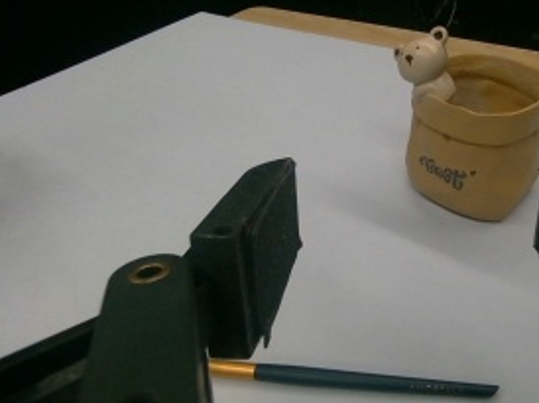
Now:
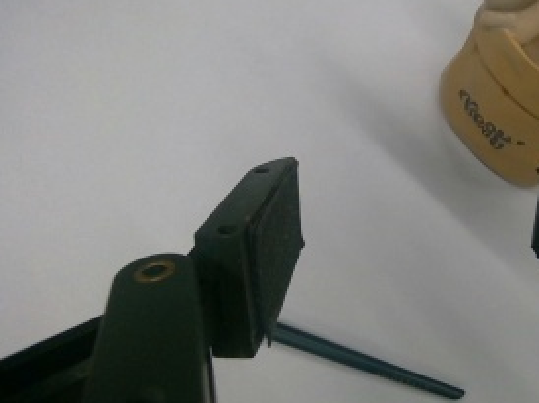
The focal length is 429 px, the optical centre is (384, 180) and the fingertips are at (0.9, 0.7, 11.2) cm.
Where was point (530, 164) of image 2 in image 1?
[489, 191]
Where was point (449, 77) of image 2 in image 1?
[409, 155]
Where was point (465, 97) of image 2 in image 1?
[424, 160]
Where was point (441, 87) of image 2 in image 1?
[407, 169]
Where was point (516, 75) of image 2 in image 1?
[448, 119]
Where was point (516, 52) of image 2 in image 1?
[442, 104]
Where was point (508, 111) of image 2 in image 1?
[454, 150]
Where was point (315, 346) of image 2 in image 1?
[329, 378]
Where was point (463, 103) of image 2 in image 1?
[424, 166]
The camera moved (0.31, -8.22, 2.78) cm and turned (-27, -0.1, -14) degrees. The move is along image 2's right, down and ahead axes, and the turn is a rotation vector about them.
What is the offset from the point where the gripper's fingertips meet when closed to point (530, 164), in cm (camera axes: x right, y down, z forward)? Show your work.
Same point in image 1: (489, 191)
Lens distortion: small
Without the rotation = (489, 191) rotated by (27, 0.1, 14) degrees = (520, 7)
Disparity in y = 7 − 164 = -157 px
Pixels from centre = 7 − 180 = -173 px
Depth = (focal length × move down − pixels from centre × move ahead) ÷ disparity = (429 × (-8.22) − (-173) × 2.78) ÷ (-157) = (-3526.38 − (-480.94)) ÷ (-157) = -3045.44 ÷ (-157) = 19.4 cm
Right of the camera = (x − centre x) × depth ÷ focal length = (530 − 384) × 19.4 ÷ 429 = 6.6 cm
Down from the camera = (y − centre y) × depth ÷ focal length = (164 − 180) × 19.4 ÷ 429 = -0.7 cm
From the fingertips = (right, down, depth) − fingertips = (6.6, -0.7, 19.4) − (0.9, 0.7, 11.2) = (5.7, -1.4, 8.2) cm
Between the fingers? no
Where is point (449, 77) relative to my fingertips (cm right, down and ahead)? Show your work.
Same point in image 1: (409, 155)
Lens distortion: small
Without the rotation = (409, 155) rotated by (27, 0.1, 14) degrees = (447, -60)
Disparity in y = -60 − 77 = -137 px
Pixels from centre = -60 − 180 = -240 px
Depth = (focal length × move down − pixels from centre × move ahead) ÷ disparity = (429 × (-8.22) − (-240) × 2.78) ÷ (-137) = (-3526.38 − (-667.2)) ÷ (-137) = -2859.18 ÷ (-137) = 20.9 cm
Right of the camera = (x − centre x) × depth ÷ focal length = (449 − 384) × 20.9 ÷ 429 = 3.2 cm
Down from the camera = (y − centre y) × depth ÷ focal length = (77 − 180) × 20.9 ÷ 429 = -5.0 cm
From the fingertips = (right, down, depth) − fingertips = (3.2, -5.0, 20.9) − (0.9, 0.7, 11.2) = (2.3, -5.7, 9.7) cm
Between the fingers? no
